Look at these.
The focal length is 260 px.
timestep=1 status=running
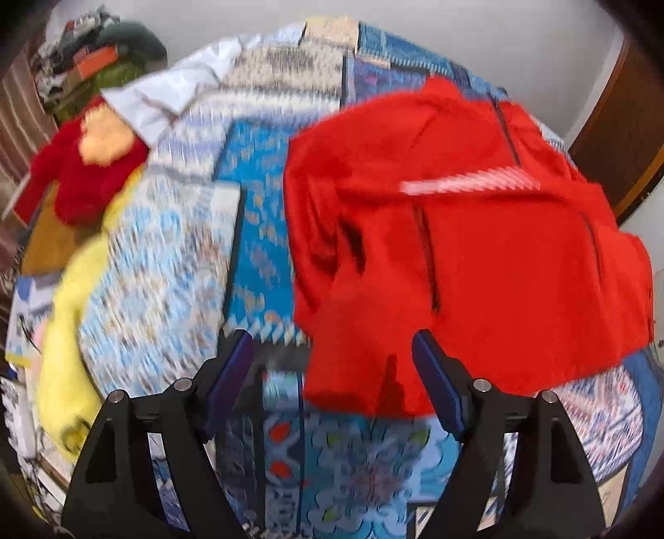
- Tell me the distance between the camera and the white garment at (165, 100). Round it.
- I'd say 30cm.
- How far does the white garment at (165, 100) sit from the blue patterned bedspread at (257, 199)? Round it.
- The distance is about 32cm.
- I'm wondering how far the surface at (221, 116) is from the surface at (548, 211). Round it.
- Somewhere around 44cm.
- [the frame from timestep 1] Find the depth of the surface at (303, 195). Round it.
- I'd say 24cm.
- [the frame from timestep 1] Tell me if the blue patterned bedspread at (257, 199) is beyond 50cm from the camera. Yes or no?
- no
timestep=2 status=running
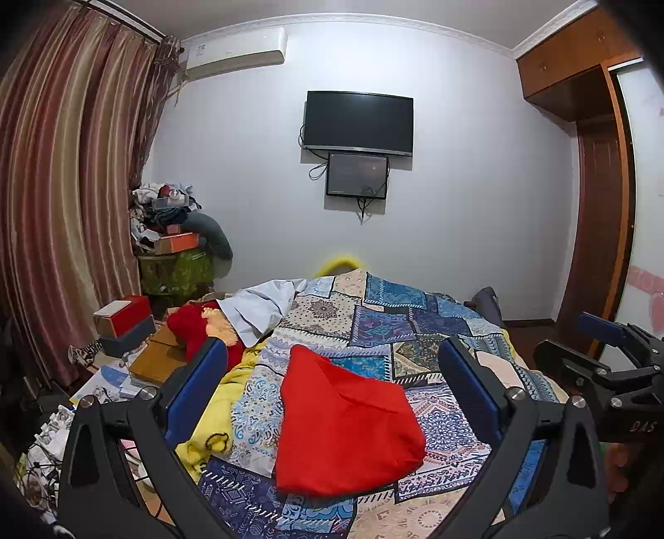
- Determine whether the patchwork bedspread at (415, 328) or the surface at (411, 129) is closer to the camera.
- Pretty sure it's the patchwork bedspread at (415, 328).
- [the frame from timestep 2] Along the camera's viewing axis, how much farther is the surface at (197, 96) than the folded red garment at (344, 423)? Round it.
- Something like 115cm.
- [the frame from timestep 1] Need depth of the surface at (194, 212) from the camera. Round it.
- It's about 19cm away.
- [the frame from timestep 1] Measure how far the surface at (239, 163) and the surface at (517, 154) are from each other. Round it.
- Straight line: 35cm.
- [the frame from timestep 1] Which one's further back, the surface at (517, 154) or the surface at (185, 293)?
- It would be the surface at (517, 154).
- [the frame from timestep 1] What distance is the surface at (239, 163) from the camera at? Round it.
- Around 25cm.
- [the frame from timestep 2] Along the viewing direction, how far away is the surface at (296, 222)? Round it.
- It's roughly 178cm from the lens.
